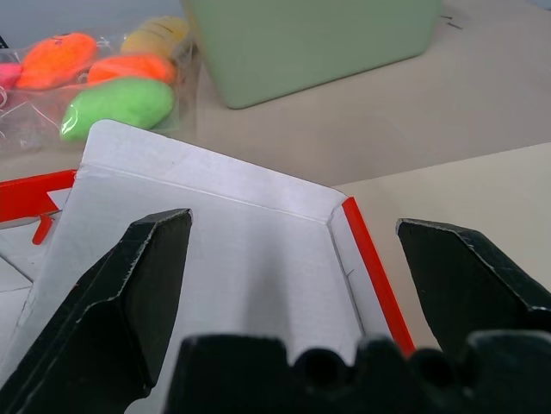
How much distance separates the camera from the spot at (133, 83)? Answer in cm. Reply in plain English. Looking through the camera, the spot at (133, 83) is about 31.9 cm away.
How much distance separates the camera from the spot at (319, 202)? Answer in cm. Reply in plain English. Looking through the camera, the spot at (319, 202) is about 20.7 cm away.
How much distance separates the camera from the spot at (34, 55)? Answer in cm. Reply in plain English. Looking through the camera, the spot at (34, 55) is about 40.1 cm away.
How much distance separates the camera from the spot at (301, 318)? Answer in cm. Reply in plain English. Looking through the camera, the spot at (301, 318) is about 15.2 cm away.
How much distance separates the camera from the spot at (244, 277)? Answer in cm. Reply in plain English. Looking through the camera, the spot at (244, 277) is about 15.5 cm away.
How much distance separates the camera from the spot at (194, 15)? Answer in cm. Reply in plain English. Looking through the camera, the spot at (194, 15) is about 26.1 cm away.
